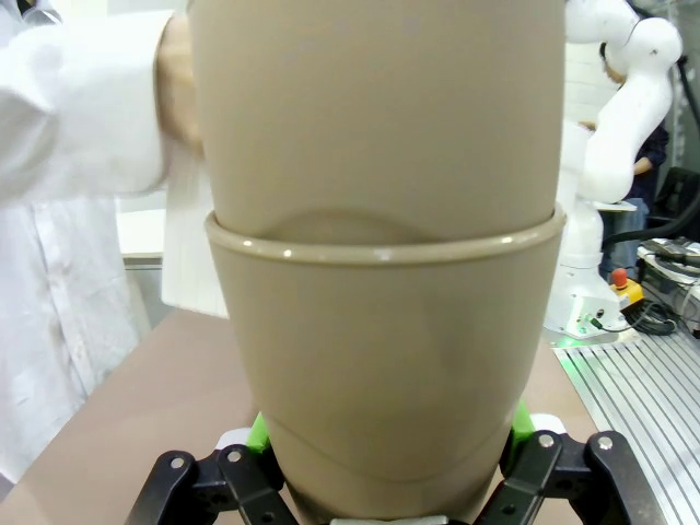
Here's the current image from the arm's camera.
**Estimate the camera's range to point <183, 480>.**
Roughly 83 mm

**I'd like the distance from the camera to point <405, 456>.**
Roughly 77 mm

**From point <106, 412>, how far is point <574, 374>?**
Roughly 754 mm

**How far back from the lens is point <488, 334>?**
Roughly 67 mm

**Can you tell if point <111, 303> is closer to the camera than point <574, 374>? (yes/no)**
Yes

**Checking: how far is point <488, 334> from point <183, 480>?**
Roughly 79 mm

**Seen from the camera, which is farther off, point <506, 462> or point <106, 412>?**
Point <106, 412>

